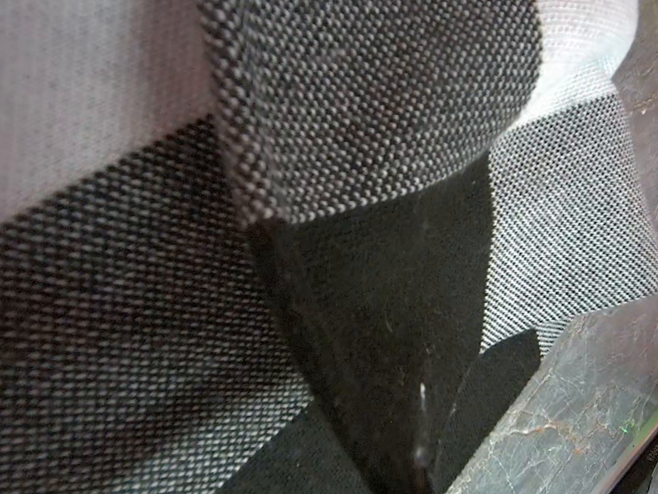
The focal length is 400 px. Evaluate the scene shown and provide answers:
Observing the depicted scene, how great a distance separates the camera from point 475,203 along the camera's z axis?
120 millimetres

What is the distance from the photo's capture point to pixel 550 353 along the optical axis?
0.181 m

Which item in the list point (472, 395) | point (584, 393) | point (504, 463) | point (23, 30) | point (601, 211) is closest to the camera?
point (23, 30)

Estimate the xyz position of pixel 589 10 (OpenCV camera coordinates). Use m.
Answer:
(0.070, -0.060, 0.099)

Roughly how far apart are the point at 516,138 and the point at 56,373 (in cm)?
13.1

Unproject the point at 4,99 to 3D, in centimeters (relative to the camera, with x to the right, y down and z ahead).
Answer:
(-5.8, -2.5, 8.8)

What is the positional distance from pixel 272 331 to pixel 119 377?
3.5 centimetres

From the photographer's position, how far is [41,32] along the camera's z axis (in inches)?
3.44

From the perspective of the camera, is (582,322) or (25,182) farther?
(582,322)

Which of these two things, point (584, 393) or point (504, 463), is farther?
point (584, 393)

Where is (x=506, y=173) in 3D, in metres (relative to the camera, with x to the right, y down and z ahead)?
(0.057, -0.022, 0.122)

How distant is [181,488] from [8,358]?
0.051 meters

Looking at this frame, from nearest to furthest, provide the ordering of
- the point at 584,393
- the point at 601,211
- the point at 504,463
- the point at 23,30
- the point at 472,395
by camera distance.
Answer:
the point at 23,30 → the point at 601,211 → the point at 472,395 → the point at 504,463 → the point at 584,393

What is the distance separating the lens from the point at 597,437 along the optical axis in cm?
22.0

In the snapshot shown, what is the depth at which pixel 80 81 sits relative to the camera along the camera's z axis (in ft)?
0.298

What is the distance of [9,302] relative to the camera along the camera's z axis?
9.3 cm

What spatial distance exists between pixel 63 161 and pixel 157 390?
52mm

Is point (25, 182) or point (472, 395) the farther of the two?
point (472, 395)

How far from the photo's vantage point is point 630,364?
0.222m

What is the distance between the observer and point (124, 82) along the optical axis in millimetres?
93

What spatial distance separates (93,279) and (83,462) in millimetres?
41

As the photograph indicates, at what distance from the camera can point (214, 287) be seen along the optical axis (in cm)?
10.8

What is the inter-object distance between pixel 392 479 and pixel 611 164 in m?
0.122
